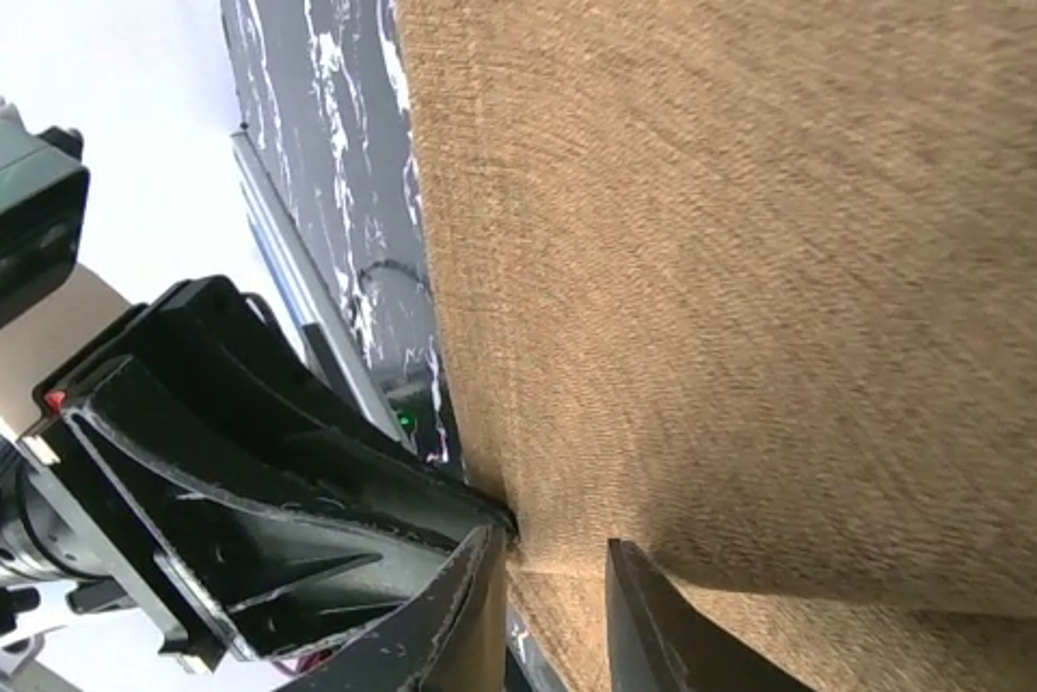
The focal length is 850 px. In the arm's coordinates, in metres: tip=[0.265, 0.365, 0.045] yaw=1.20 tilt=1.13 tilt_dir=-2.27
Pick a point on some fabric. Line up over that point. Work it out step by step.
Fabric: pixel (835, 221)
Spot straight below the gripper: (665, 513)
Error right in the image ≈ 0.032 m
Error up in the image ≈ 0.065 m
Image right, in the arm's axes = (cos(yaw), sin(yaw)) = (cos(1.20), sin(1.20)) = (0.362, 0.932)
Image up, in the arm's axes = (-sin(yaw), cos(yaw)) = (-0.932, 0.362)
Move = error right × image right + error up × image up = 0.032 × (0.362, 0.932) + 0.065 × (-0.932, 0.362) = (-0.049, 0.053) m
Goal = tip + move = (0.265, 0.365) + (-0.049, 0.053) = (0.216, 0.418) m
Distance to move = √((-0.049)² + 0.053²) = 0.072 m
Lined up before the move (within 0.02 m)? 0.072 ≥ 0.02, so no
